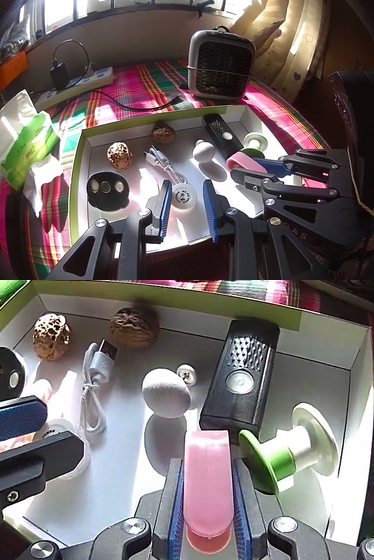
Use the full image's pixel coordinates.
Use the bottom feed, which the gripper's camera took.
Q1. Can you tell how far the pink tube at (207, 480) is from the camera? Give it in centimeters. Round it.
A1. The pink tube at (207, 480) sits about 10 centimeters away.

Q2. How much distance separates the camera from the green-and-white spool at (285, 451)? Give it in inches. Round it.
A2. Roughly 4 inches.

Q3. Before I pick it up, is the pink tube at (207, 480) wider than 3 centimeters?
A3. No

